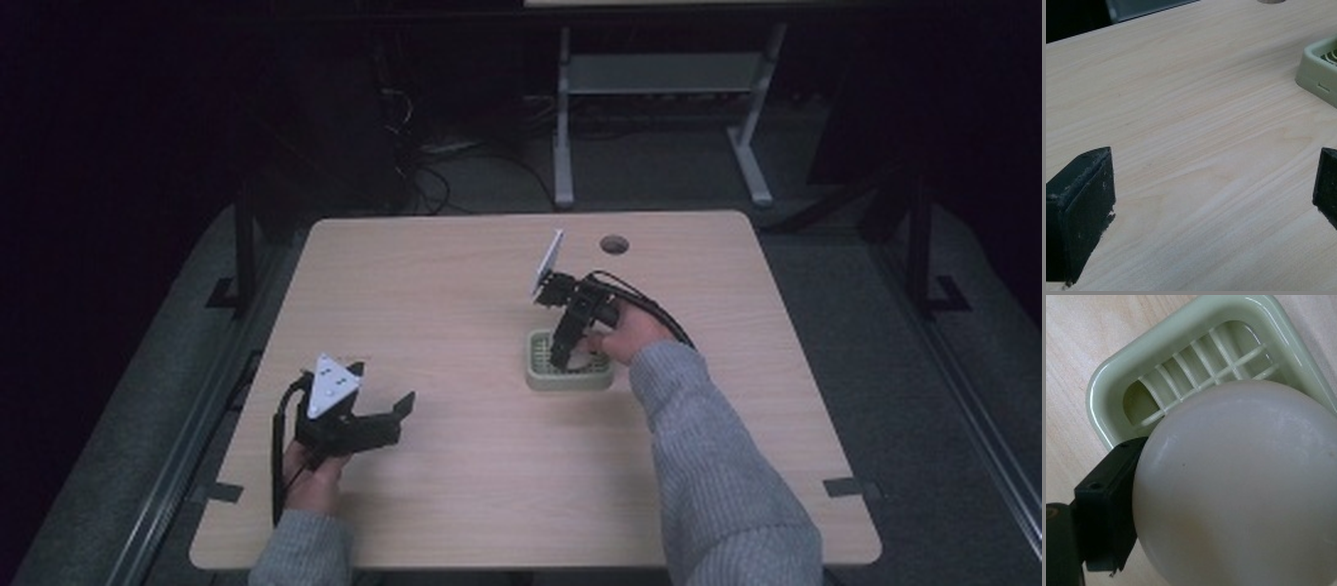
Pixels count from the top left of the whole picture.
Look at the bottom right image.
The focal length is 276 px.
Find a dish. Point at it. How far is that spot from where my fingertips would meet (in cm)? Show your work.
Where the fingertips would meet: at (1235, 449), depth ≈ 11.2 cm
Dish: at (1199, 320), depth ≈ 10.0 cm
Ahead = object depth - fingertip depth = 10.0 - 11.2 = -1.2 cm
Right of the fingertips ≈ -1.4 cm
Down from the fingertips ≈ -4.8 cm
Distance = √(ahead² + right² + down²) = √((-1.2)² + (-1.4)² + (-4.8)²) = 5.1 cm
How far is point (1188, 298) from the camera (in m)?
0.129
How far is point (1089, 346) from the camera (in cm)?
13.7
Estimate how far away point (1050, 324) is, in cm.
13.7
